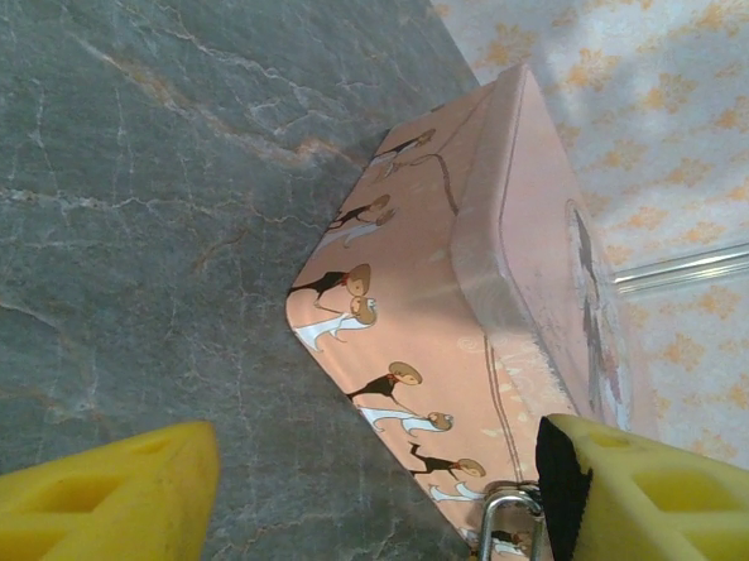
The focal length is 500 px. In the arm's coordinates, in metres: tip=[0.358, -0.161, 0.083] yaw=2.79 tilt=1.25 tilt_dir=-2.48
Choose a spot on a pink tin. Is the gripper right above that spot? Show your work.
Pink tin: pixel (455, 301)
Spot straight below the gripper: (146, 463)
Error right in the picture ~ 0.046 m
Error up in the picture ~ 0.045 m
Picture right, in the arm's axes = (cos(yaw), sin(yaw)) = (cos(2.79), sin(2.79)) = (-0.939, 0.344)
Picture up, in the arm's axes = (-sin(yaw), cos(yaw)) = (-0.344, -0.939)
Move = error right * picture right + error up * picture up = 0.046 * (-0.939, 0.344) + 0.045 * (-0.344, -0.939) = (-0.059, -0.026) m
New position = tip + move = (0.358, -0.161) + (-0.059, -0.026) = (0.299, -0.187) m
Distance to move = sqrt((-0.059)**2 + (-0.026)**2) = 0.064 m
Lined up (within 0.02 m)? 0.064 >= 0.02, so no
